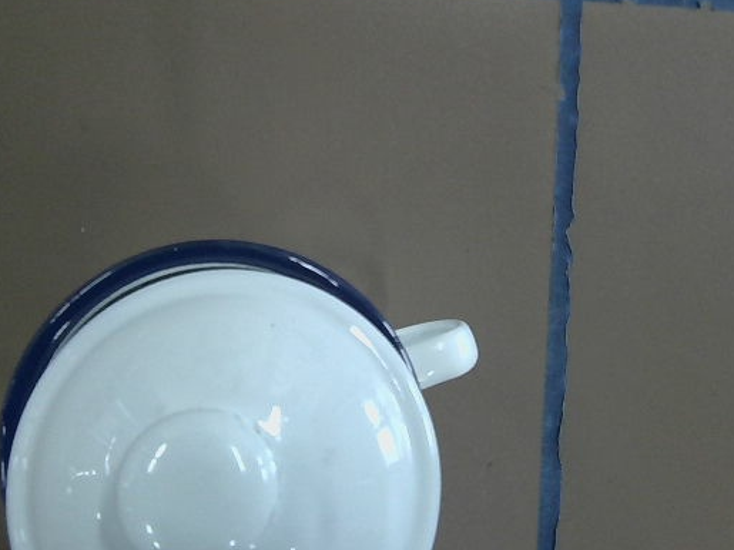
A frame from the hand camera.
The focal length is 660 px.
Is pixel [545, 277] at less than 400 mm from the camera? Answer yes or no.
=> Yes.
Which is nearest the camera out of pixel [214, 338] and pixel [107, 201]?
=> Pixel [214, 338].
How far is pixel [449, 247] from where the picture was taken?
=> Roughly 282 mm.
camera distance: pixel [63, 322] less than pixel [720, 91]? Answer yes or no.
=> Yes.
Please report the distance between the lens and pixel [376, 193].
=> Roughly 277 mm.
